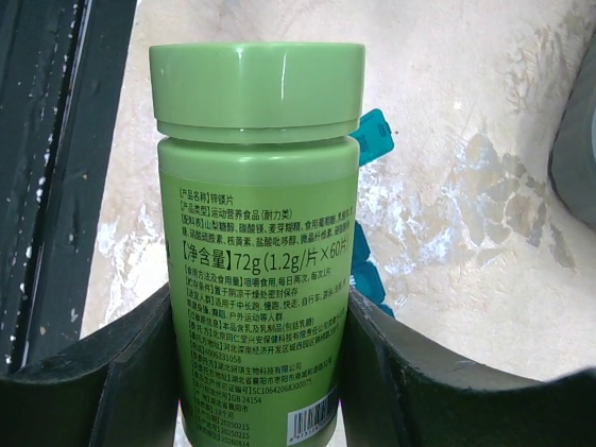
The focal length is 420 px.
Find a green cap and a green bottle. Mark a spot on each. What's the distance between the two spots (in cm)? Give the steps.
Green cap: at (217, 91), depth ≈ 8.0 cm
Green bottle: at (259, 155), depth ≈ 8.3 cm
Offset in the image plane ≈ 1.4 cm
Depth offset = 8.3 - 8.0 = 0.3 cm
Straight-line distance = sqrt(offset in the image plane^2 + depth offset^2) = sqrt(1.4^2 + 0.3^2) = 1.4 cm
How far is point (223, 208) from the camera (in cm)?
8.7
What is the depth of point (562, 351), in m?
0.288
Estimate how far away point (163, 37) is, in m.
0.308
